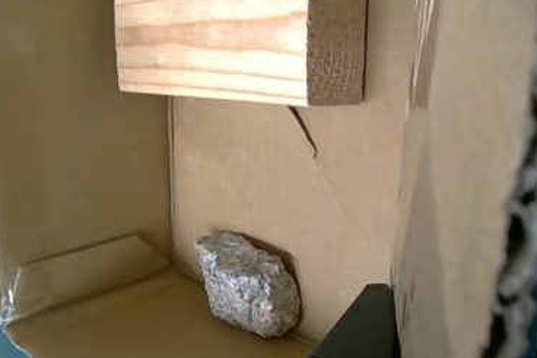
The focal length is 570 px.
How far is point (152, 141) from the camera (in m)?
0.32
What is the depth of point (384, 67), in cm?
22.7
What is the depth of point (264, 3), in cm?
20.7
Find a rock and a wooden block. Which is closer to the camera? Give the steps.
Rock: at (253, 294), depth ≈ 28.2 cm
Wooden block: at (256, 19), depth ≈ 21.1 cm
Compare the depths: 21.1 < 28.2
Answer: wooden block
